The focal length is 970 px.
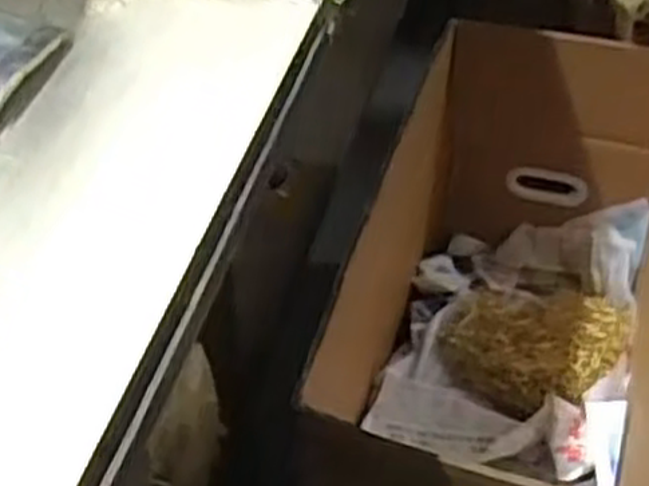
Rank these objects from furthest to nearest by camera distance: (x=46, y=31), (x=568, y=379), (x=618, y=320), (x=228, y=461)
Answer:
(x=618, y=320), (x=568, y=379), (x=228, y=461), (x=46, y=31)

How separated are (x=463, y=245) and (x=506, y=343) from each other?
248mm

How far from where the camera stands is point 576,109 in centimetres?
125.6

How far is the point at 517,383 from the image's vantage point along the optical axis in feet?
3.826

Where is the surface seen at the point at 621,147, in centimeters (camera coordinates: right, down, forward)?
(37.8, -12.1, 128.0)

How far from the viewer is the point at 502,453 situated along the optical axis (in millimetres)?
1090

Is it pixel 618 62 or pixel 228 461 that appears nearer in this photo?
pixel 228 461

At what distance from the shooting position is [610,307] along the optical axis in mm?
1288

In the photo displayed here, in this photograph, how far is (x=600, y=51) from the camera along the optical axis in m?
1.188

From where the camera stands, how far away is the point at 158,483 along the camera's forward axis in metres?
0.885

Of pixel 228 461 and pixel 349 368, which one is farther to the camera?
pixel 349 368

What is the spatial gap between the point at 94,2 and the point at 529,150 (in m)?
0.809

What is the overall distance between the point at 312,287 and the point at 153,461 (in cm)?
63.3

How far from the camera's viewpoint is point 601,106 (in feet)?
4.061

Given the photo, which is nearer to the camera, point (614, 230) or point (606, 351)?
point (606, 351)

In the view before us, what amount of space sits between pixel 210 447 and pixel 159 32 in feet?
1.509

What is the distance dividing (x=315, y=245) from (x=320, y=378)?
0.213 m

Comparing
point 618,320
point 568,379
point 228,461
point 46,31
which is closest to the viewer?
point 46,31

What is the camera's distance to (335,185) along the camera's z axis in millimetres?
1467

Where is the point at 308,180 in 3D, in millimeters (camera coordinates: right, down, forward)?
(-23, -90, 1409)

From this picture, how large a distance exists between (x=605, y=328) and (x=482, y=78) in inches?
13.70

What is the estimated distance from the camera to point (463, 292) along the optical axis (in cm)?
134.1

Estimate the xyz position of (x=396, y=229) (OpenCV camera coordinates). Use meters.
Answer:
(0.099, -0.018, 1.353)
